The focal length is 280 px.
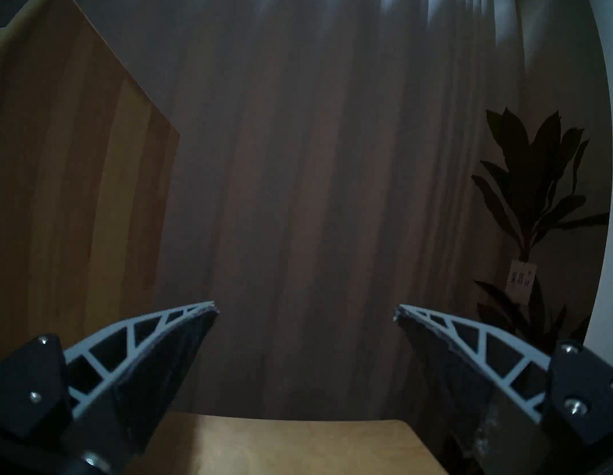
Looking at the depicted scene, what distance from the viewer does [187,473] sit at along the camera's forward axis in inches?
10.82

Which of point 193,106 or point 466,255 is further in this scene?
point 466,255

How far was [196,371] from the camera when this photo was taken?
0.932 m

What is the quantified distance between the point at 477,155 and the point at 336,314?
846 millimetres

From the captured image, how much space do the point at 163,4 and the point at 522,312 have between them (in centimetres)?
159.3

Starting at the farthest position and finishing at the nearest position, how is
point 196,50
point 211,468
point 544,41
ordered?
point 544,41, point 196,50, point 211,468

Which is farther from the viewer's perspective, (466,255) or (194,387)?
(466,255)

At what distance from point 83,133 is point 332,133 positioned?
2.887 feet

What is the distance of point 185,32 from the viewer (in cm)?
85.7

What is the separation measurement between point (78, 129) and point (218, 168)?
0.793 meters

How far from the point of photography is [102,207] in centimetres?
19.8

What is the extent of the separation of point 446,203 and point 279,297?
0.725 m

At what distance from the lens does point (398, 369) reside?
41.25 inches

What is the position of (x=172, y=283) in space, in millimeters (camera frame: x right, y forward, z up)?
(-445, 900, -155)

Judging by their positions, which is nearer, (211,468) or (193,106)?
(211,468)

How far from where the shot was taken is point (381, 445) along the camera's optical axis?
1.242ft

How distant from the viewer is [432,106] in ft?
3.271

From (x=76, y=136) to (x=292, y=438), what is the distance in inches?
16.96

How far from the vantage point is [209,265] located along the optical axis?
36.06 inches

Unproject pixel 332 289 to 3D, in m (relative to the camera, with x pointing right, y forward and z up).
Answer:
(0.092, 0.980, -0.184)

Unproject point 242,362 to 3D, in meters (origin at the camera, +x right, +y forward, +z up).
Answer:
(-0.225, 0.952, -0.439)

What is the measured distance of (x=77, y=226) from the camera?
0.549ft

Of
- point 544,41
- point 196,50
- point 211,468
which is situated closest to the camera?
point 211,468
